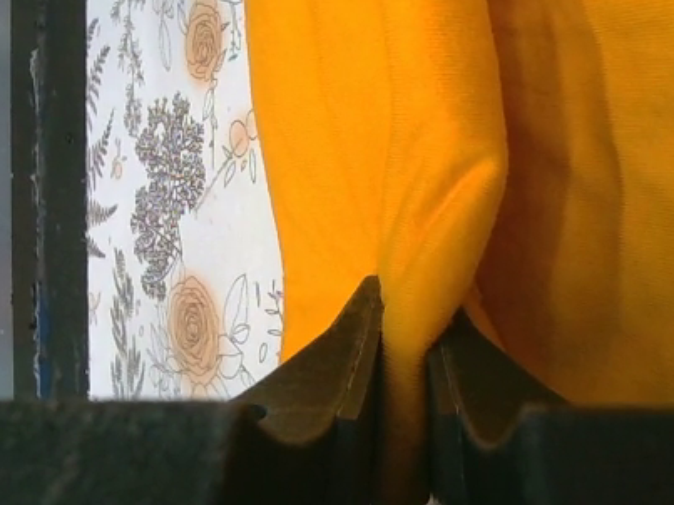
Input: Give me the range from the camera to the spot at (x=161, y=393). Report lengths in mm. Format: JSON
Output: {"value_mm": 282}
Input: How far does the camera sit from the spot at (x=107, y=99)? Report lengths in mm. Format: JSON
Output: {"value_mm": 308}
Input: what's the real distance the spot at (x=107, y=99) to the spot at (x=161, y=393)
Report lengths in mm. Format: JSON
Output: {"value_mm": 134}
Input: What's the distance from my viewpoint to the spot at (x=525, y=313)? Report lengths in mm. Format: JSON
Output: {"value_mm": 127}
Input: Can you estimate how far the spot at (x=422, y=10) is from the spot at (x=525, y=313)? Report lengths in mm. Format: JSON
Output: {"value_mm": 61}
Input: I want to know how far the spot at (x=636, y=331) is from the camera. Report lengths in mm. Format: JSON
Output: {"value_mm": 111}
